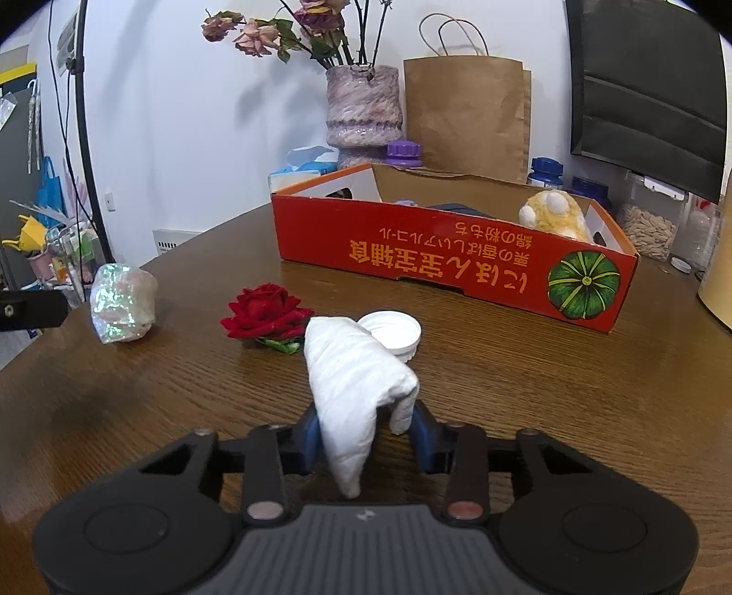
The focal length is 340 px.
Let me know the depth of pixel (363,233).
Roughly 11.0in
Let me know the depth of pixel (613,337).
Roughly 8.9in
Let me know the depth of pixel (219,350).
Roughly 8.7in
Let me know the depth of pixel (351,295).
Roughly 11.0in
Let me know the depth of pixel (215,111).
Roughly 27.1in
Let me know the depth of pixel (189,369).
Roughly 8.1in
